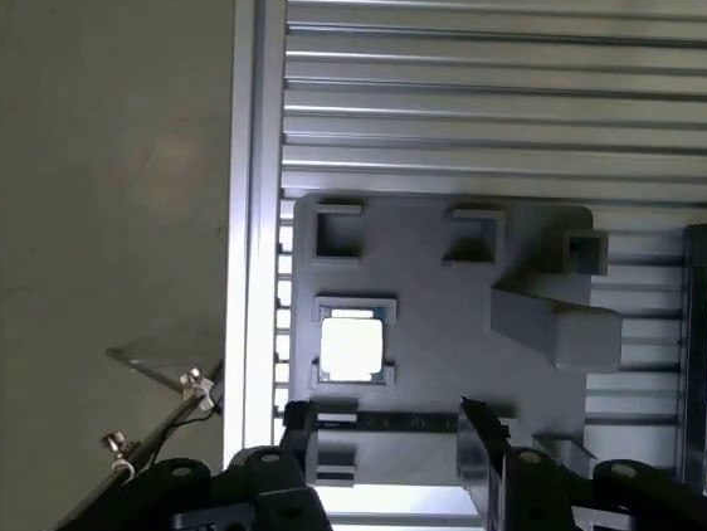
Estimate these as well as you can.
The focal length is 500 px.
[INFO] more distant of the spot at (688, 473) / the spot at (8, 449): The spot at (8, 449).
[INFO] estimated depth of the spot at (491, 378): 14.2 inches.
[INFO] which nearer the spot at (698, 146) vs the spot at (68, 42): The spot at (698, 146).
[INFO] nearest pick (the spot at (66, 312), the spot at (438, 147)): The spot at (438, 147).
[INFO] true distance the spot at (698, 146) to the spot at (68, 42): 53.8 inches.
